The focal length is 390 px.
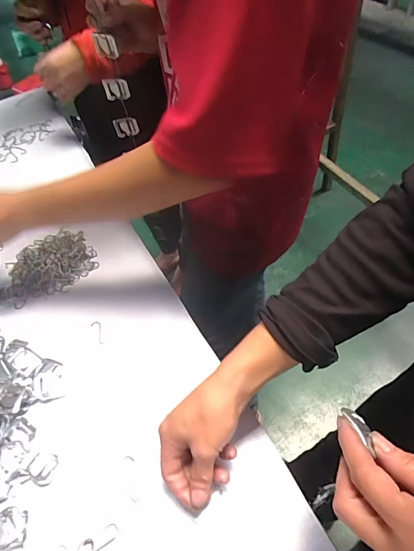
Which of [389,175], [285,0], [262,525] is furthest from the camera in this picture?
[389,175]

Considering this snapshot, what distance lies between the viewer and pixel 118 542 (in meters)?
0.366

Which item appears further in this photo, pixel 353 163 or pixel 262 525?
pixel 353 163

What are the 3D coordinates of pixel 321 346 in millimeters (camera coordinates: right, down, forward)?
(97, 60, 334)

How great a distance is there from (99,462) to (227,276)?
0.361 m

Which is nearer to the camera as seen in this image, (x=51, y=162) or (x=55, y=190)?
(x=55, y=190)

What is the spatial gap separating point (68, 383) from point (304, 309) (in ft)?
0.982

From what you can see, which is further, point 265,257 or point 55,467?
point 265,257

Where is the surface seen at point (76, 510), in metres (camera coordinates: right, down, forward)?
(-0.126, 0.226, 0.382)

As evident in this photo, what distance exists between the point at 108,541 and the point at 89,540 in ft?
0.059

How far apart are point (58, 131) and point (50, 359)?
528mm

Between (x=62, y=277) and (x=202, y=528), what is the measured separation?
1.182 ft

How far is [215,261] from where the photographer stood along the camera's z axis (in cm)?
65.1

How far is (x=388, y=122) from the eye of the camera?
2.039m

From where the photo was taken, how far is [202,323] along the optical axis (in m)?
0.749

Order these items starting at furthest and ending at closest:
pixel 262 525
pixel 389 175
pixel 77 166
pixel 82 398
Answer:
pixel 389 175 > pixel 77 166 > pixel 82 398 > pixel 262 525

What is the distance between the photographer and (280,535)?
0.358 meters

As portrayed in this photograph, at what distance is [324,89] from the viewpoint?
50.2cm

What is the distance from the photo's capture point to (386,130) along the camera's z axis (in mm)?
2011

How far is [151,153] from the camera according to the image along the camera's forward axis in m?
0.380

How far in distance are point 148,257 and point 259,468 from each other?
1.047ft

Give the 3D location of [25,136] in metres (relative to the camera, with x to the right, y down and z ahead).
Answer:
(-0.369, -0.282, 0.793)

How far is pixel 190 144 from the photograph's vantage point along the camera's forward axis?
34.9cm
